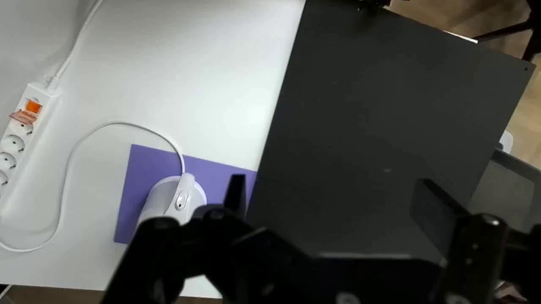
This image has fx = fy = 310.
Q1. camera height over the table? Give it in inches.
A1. 27 inches.

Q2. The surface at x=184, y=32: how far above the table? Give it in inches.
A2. 0 inches.

